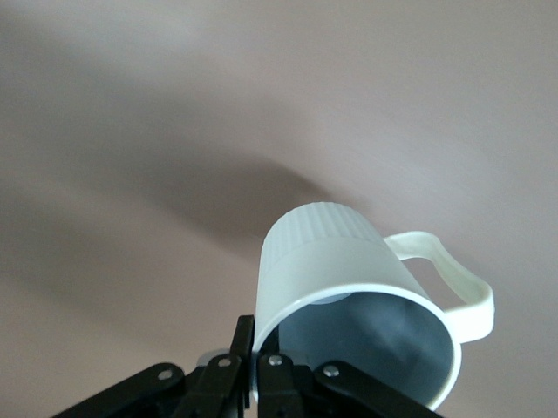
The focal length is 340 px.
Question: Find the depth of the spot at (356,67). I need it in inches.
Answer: Roughly 11.3 inches

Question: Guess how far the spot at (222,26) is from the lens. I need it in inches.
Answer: Roughly 11.3 inches

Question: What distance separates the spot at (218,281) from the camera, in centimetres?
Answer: Roughly 34.0 centimetres

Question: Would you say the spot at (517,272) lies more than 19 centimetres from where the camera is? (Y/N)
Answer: Y

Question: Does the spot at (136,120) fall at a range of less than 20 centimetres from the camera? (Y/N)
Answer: N

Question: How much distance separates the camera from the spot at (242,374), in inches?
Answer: Roughly 4.7 inches

